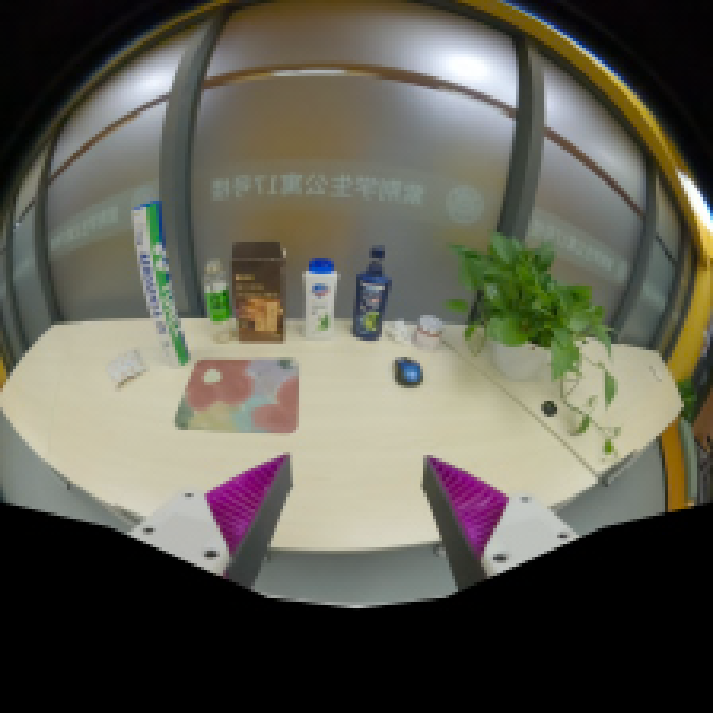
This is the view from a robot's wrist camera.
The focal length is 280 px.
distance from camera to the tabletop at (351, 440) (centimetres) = 48.2
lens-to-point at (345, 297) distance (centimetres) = 86.0
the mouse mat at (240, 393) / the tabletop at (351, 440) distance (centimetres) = 24.8
